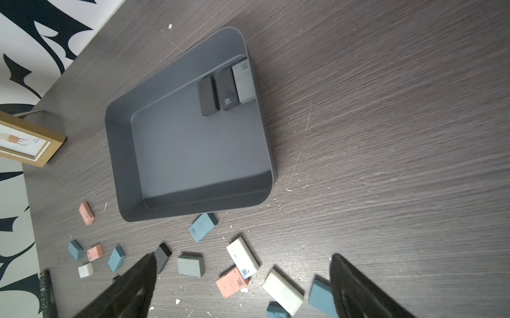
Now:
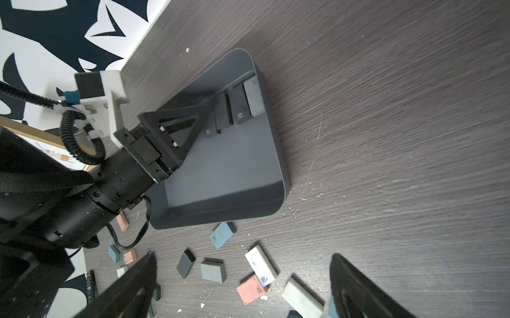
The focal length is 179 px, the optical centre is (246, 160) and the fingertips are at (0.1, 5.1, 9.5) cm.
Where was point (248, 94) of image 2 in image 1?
[236, 79]
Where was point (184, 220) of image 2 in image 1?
[160, 211]
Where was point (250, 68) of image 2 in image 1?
[240, 51]
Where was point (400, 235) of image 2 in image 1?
[379, 225]
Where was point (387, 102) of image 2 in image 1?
[374, 97]
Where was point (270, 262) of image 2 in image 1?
[252, 254]
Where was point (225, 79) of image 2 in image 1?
[212, 61]
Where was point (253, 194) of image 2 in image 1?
[237, 185]
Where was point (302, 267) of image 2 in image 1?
[284, 258]
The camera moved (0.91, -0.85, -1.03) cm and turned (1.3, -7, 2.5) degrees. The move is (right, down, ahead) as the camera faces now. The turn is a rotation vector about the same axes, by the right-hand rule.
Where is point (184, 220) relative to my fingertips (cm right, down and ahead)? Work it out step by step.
Same point in image 1: (160, 211)
Lens distortion: small
With the camera's turn undone = (160, 211) rotated by (-1.3, 7, -2.5) degrees = (187, 216)
Shift in y = 216 − 220 = -4 px, too small to triangulate
Depth by eye ≈ 31.8 cm
Right of the camera ≈ -11.1 cm
Down from the camera ≈ 10.0 cm
From the fingertips = (right, down, depth) − fingertips = (-11.1, 10.0, 31.8) − (0.1, 5.1, 9.5) = (-11.2, 4.9, 22.3) cm
Between the fingers? no
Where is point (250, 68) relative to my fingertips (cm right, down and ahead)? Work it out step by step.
Same point in image 1: (240, 51)
Lens distortion: small, but non-square pixels can throw off triangulation
Depth by eye ≈ 24.1 cm
Right of the camera ≈ 0.5 cm
Down from the camera ≈ -11.6 cm
From the fingertips = (right, down, depth) − fingertips = (0.5, -11.6, 24.1) − (0.1, 5.1, 9.5) = (0.4, -16.7, 14.6) cm
Between the fingers? no
